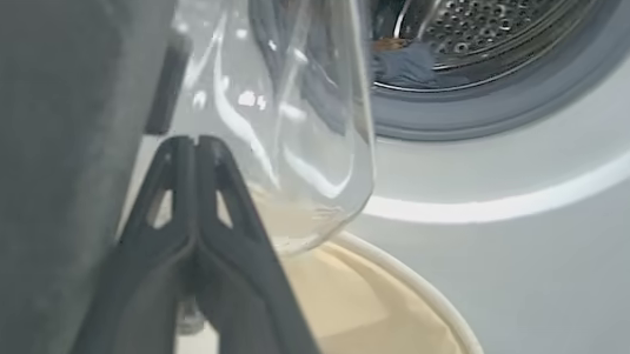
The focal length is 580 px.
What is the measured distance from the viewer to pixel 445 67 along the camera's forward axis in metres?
0.61

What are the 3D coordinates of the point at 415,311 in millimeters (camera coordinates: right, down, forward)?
(92, 126, 604)

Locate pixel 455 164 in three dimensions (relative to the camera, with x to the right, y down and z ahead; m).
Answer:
(0.128, -0.014, 0.576)

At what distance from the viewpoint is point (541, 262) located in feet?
1.95

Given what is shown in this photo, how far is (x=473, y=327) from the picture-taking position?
0.66 m

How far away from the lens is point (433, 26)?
82.4cm

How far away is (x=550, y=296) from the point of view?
616 mm

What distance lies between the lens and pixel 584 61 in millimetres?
497

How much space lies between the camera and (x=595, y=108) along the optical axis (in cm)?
52.2

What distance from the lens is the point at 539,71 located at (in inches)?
20.60

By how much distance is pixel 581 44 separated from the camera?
496 millimetres
